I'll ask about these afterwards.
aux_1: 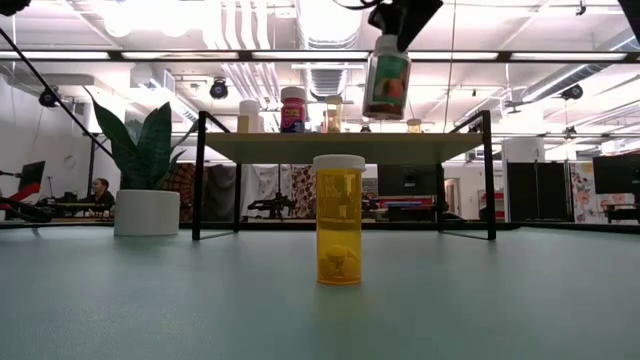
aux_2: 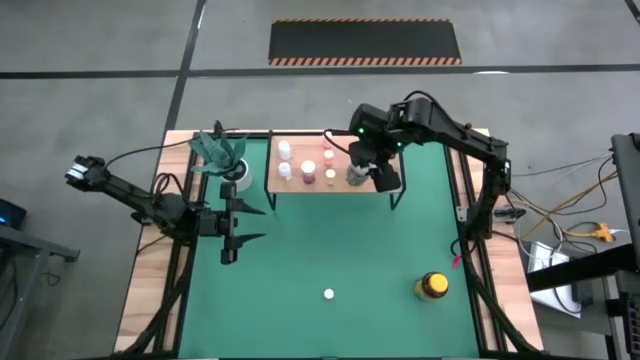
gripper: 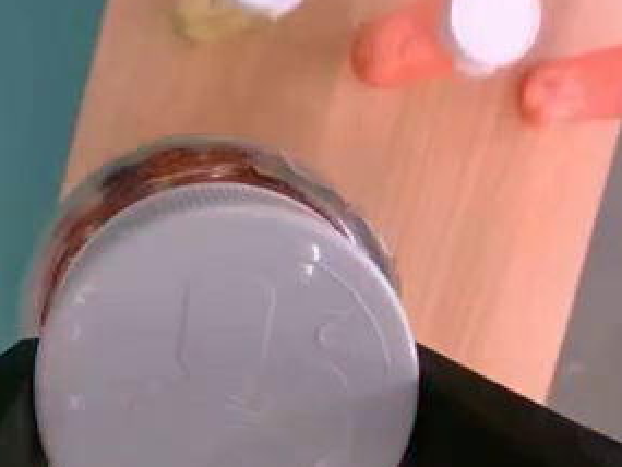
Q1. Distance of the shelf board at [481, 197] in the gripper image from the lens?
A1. 273 millimetres

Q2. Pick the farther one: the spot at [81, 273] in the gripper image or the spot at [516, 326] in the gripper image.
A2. The spot at [516, 326] in the gripper image

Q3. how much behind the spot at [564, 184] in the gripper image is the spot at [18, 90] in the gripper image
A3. 55 millimetres

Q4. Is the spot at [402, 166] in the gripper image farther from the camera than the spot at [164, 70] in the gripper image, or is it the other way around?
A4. The spot at [402, 166] in the gripper image

